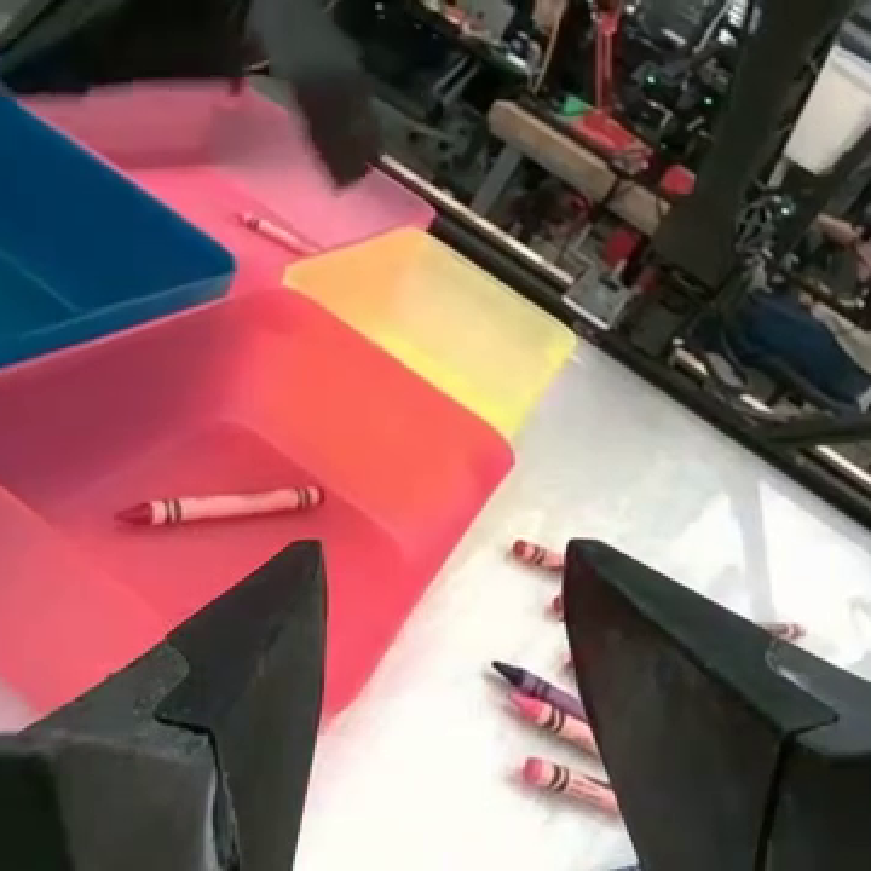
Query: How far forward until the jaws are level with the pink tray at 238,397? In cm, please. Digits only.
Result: 24.6
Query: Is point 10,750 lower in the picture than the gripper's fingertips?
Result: Yes.
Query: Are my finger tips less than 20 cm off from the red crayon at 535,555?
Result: No.
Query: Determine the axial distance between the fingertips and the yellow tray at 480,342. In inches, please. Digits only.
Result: 16.2
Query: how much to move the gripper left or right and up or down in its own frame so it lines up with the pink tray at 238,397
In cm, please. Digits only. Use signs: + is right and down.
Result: [-7.2, 4.6]
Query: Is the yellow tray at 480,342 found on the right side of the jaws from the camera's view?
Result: Yes.
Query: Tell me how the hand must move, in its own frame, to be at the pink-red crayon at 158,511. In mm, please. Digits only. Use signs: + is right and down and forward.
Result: [-90, 67, 166]
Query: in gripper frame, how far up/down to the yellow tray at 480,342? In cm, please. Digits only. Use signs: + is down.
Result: 5.8
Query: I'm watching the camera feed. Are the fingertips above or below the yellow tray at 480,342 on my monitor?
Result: Below.
